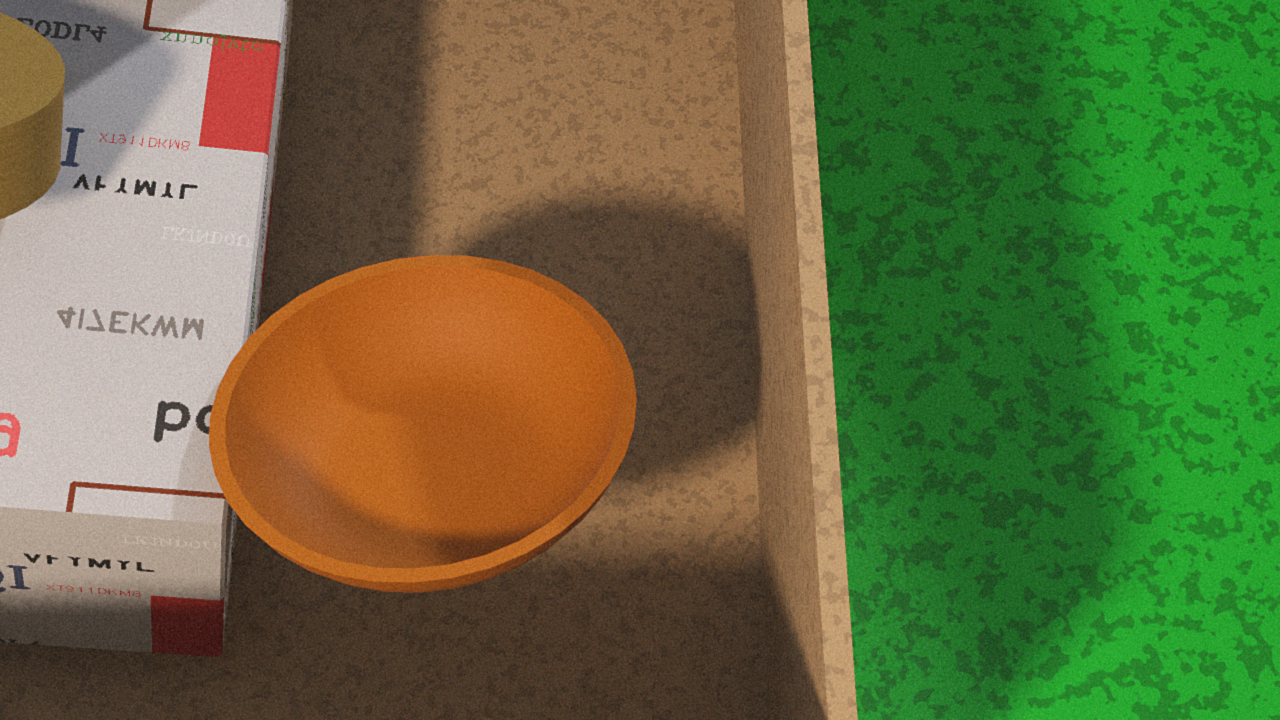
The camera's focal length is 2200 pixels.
What depth does the camera see point (414, 596) at? Round it. Answer: 19 inches
Range to point (593, 413)? Round it. Answer: 16 inches
As seen in the photo, which lies farther from the camera: the bowl at (423, 422) or point (644, 33)? Answer: point (644, 33)
does point (426, 390) sit closer to the lens than point (1134, 96) does
True or false? Answer: true
How far is point (678, 175) to point (426, 390)? Round it. Answer: 5 inches
How distant is point (593, 413) from point (1134, 96)? Round it. Answer: 8 inches
Point (687, 382) is how far from the camera? Round it. Answer: 20 inches
